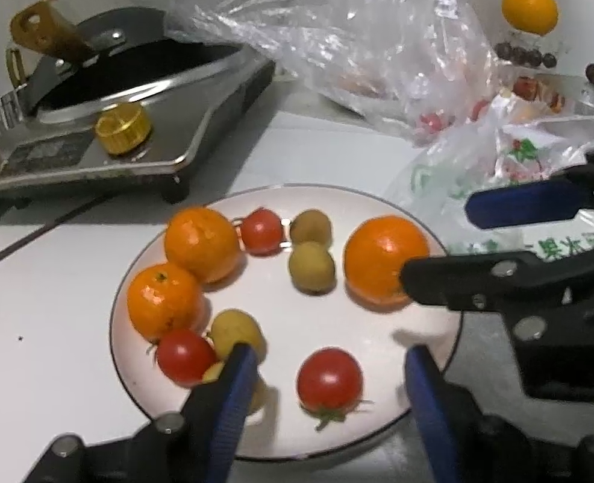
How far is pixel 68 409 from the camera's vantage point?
16.0 centimetres

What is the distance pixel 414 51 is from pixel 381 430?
35.5 cm

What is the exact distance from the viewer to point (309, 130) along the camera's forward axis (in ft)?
1.33

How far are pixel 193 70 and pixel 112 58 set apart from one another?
0.450ft

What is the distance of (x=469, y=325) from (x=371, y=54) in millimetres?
298

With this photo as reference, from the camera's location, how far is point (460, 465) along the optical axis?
0.06 m

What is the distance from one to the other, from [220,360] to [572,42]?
82.8 centimetres

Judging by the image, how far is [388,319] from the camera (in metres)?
0.18

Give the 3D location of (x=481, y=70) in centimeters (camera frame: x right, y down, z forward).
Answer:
(20.5, -19.9, 35.1)

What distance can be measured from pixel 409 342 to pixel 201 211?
0.13 m

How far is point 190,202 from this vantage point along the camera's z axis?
30.8 centimetres

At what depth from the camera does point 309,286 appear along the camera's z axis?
19.3cm

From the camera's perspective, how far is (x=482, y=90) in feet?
1.17

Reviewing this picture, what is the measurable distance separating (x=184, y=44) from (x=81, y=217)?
9.79 inches

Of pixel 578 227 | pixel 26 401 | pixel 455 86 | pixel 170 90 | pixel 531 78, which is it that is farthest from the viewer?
pixel 531 78

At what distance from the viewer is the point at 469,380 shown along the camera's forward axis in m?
0.15

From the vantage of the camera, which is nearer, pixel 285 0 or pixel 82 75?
pixel 82 75

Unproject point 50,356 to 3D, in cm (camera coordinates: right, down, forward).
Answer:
(-15.9, 7.0, 18.8)

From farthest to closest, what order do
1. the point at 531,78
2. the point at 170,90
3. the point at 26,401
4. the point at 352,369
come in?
the point at 531,78 → the point at 170,90 → the point at 26,401 → the point at 352,369

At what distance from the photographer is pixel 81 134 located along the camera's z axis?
274 mm

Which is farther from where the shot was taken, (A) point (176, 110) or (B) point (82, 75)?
(B) point (82, 75)

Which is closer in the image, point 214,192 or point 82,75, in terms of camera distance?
point 214,192

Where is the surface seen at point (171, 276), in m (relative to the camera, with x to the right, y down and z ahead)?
(-0.062, 0.017, 0.175)
